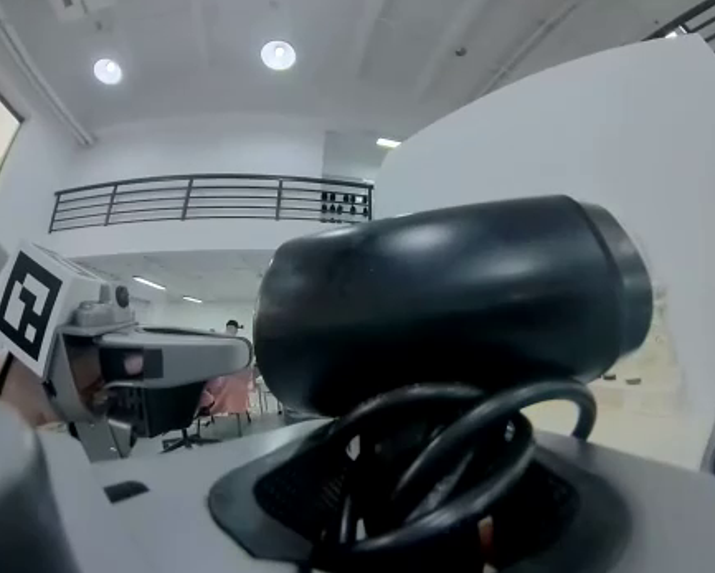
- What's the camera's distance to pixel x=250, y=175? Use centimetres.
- 383.9cm
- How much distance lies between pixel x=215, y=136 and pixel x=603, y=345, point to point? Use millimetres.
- 5299mm
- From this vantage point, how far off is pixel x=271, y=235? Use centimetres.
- 361.1cm
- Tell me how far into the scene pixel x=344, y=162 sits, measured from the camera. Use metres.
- 4.614m
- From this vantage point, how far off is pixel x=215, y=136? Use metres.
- 3.870m
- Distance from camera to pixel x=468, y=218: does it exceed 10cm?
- no
